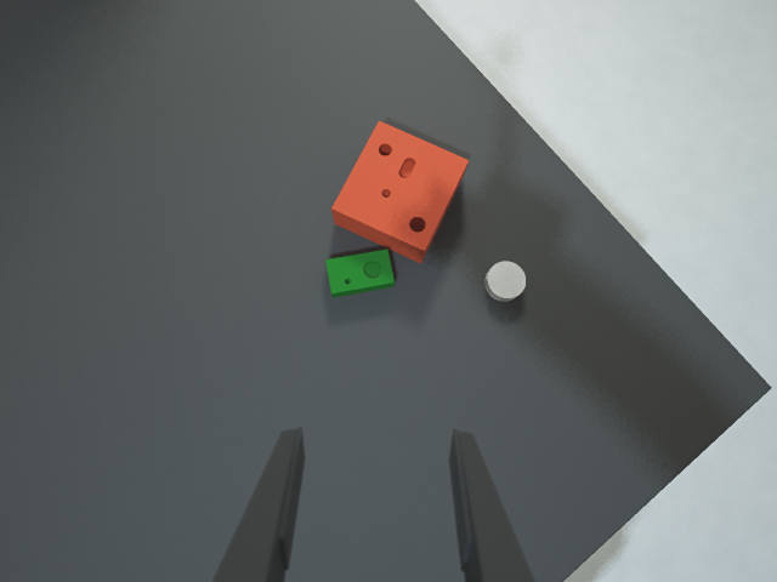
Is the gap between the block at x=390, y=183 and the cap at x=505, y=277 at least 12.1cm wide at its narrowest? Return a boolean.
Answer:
false
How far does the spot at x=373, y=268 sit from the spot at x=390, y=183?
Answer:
8.3cm
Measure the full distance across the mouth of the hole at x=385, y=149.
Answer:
1.3cm
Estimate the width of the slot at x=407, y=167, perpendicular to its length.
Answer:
1.1cm
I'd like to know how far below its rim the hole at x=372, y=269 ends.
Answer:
0.4cm
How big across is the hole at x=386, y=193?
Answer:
0.9cm
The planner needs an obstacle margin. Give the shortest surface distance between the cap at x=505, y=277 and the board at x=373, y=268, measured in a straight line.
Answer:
9.0cm
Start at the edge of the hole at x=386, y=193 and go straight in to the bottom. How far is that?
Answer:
0.6cm
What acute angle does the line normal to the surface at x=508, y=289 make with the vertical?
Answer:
0 deg
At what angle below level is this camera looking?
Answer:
76 deg
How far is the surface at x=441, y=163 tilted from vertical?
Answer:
90 deg
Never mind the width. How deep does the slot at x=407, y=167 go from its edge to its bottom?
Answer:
0.9cm
